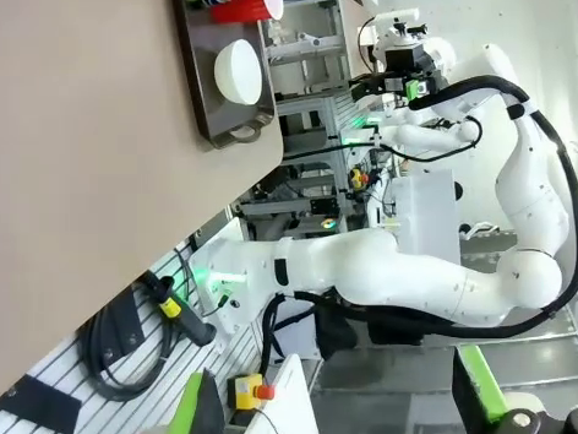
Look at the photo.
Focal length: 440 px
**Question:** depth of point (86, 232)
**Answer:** That's 18.2 inches.

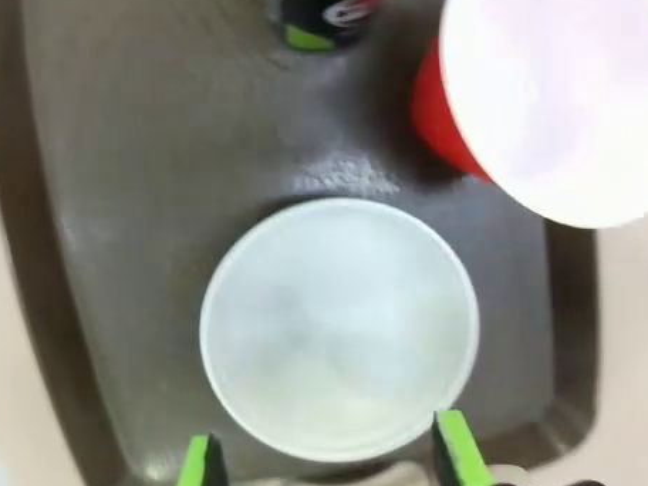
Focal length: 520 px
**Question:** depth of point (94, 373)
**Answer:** That's 9.8 inches.

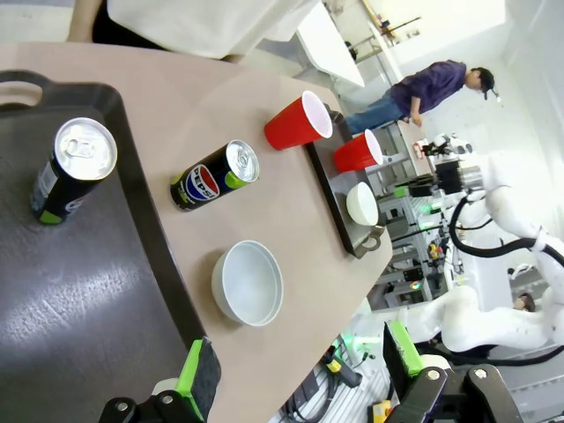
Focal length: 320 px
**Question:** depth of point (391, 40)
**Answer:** That's 134.9 inches.

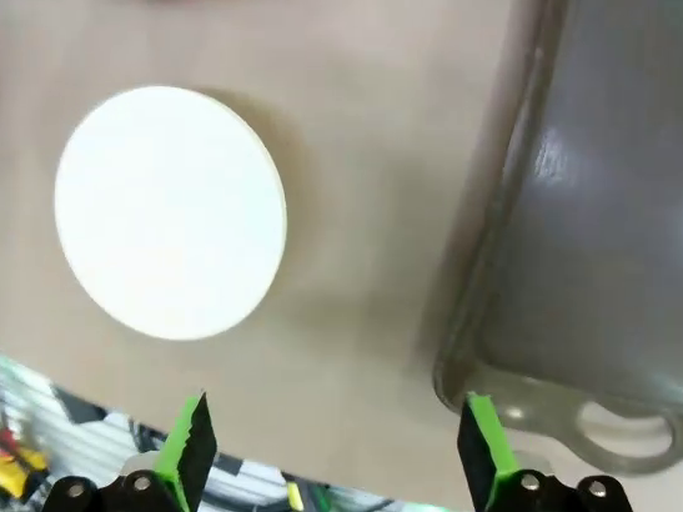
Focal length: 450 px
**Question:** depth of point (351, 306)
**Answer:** That's 9.3 inches.

